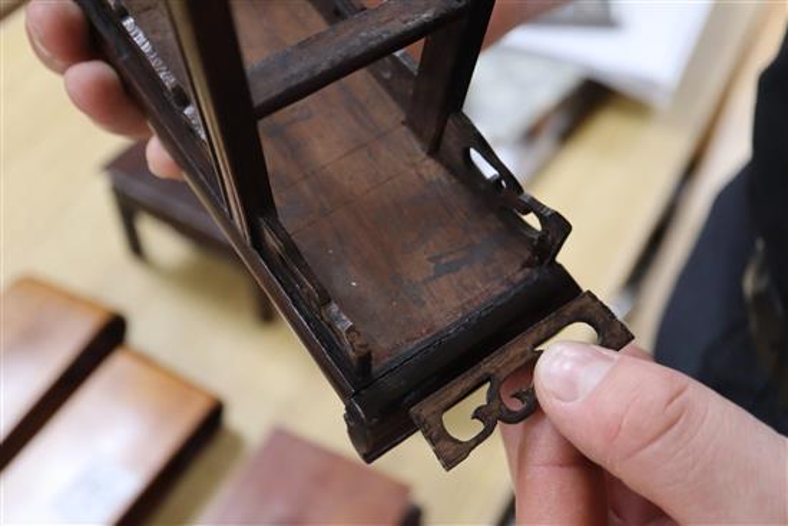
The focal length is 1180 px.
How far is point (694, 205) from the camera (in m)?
0.52
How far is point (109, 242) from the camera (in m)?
0.41
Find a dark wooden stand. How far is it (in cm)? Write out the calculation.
Pixel: (169, 212)
Opposite edges: (111, 162), (275, 310)
Span in the image = sqrt((275 - 111)^2 + (310 - 162)^2) = 221 px
Real span ≈ 7.6 cm
Distance = focal length * real span / span in the image = 1180 * 7.6 / 221 = 40.6 cm
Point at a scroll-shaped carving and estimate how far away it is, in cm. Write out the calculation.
Pixel: (502, 371)
Opposite edges: (427, 440), (605, 305)
Span in the image = sqrt((605 - 427)^2 + (440 - 305)^2) = 223 px
Real span ≈ 4.8 cm
Distance = focal length * real span / span in the image = 1180 * 4.8 / 223 = 25.4 cm
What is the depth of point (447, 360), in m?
0.25
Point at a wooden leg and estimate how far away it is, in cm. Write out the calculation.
Pixel: (129, 225)
Opposite edges: (116, 192), (141, 258)
Span in the image = sqrt((141 - 116)^2 + (258 - 192)^2) = 71 px
Real span ≈ 2.4 cm
Distance = focal length * real span / span in the image = 1180 * 2.4 / 71 = 39.9 cm
